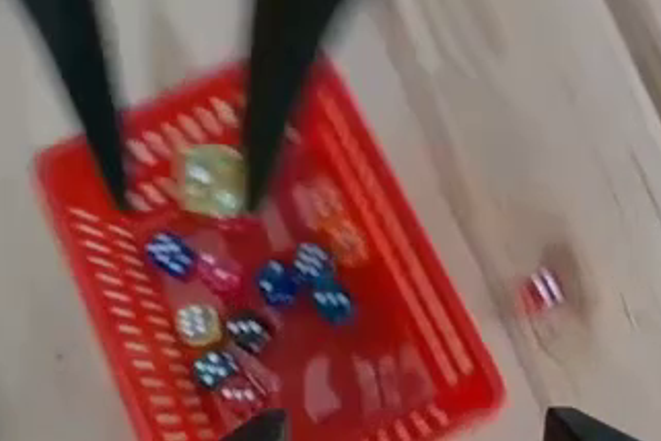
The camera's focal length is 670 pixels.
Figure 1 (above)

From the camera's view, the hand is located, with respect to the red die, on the right.
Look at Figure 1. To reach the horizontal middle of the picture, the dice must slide right.
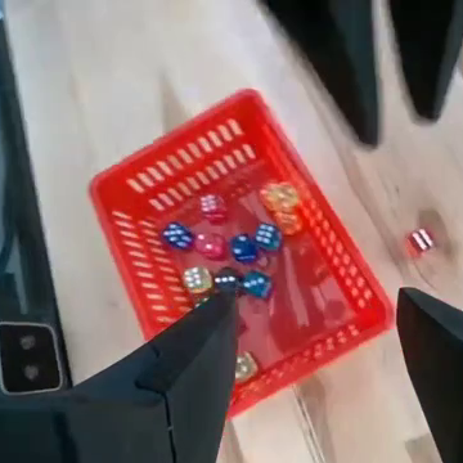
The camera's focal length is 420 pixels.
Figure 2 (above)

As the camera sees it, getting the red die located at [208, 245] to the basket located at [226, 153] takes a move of 1.0 cm right, 5.9 cm up and 0.6 cm forward.
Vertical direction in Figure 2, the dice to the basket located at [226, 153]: up.
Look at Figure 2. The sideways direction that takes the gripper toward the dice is left.
